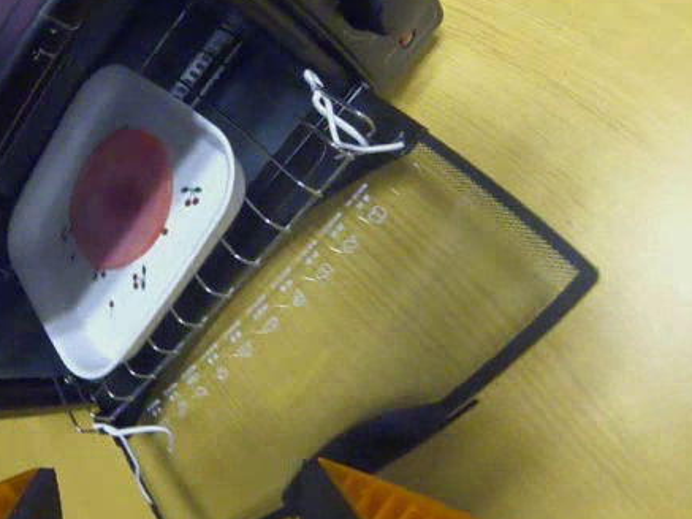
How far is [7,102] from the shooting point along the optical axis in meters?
0.121

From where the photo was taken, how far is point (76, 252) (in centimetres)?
25.0

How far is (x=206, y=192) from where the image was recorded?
21.7 cm

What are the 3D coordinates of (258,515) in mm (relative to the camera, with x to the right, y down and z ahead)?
(-42, 177, 277)

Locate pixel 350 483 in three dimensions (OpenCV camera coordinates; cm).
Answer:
(0.5, 7.2, 13.6)

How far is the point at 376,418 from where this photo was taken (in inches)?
10.23

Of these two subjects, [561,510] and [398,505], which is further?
[561,510]

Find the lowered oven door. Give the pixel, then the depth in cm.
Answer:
[372, 371], 26.4 cm

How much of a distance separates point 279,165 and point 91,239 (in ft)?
0.357

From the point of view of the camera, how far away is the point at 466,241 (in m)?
0.256

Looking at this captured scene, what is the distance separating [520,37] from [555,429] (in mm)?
227

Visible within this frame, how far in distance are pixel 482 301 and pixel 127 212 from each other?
181 mm

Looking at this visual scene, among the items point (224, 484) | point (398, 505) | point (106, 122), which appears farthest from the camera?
point (224, 484)

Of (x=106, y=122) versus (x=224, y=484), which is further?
(x=224, y=484)

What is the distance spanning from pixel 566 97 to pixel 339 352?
0.638ft

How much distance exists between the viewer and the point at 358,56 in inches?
8.50

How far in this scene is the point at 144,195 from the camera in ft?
0.766

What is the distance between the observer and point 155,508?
1.009 ft
